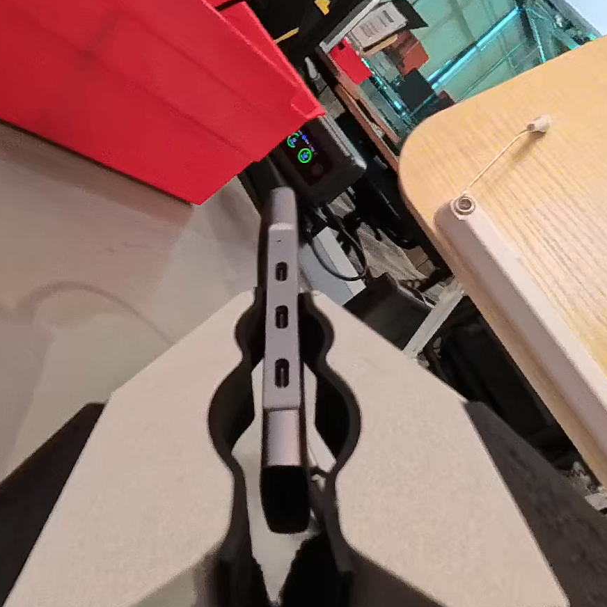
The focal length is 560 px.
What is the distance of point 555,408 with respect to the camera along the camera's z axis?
290 millimetres

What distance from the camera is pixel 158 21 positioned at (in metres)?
0.256

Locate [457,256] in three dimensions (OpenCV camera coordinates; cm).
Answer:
(8.7, -2.4, 32.3)

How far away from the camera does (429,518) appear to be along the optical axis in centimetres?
7.3

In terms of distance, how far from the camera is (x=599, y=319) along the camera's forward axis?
30.5 centimetres

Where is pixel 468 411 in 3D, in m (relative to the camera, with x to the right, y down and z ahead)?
(0.027, 0.018, 0.092)

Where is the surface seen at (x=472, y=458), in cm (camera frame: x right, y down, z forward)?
(2.5, 2.4, 8.3)

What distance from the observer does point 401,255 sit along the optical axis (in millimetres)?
4669

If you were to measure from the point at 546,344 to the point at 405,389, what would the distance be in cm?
21.2

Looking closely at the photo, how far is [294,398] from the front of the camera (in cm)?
10.5

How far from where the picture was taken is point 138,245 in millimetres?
293

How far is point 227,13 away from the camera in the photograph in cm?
40.5

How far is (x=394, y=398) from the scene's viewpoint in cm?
9.5
